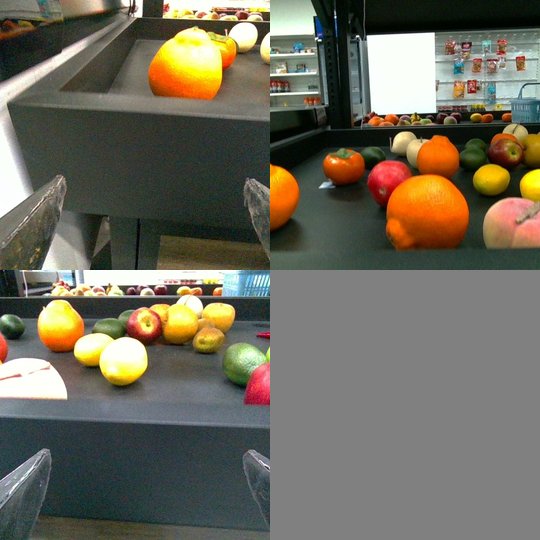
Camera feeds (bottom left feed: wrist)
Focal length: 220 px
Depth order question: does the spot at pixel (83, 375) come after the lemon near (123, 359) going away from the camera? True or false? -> true
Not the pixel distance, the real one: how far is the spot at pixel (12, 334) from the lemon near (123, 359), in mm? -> About 393 mm apart.
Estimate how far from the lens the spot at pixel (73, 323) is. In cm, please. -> Maybe 46.3 cm.
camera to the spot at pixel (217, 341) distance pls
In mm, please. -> It's roughly 476 mm from the lens.
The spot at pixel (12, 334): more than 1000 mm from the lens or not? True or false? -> false
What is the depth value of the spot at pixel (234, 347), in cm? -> Roughly 35.6 cm.
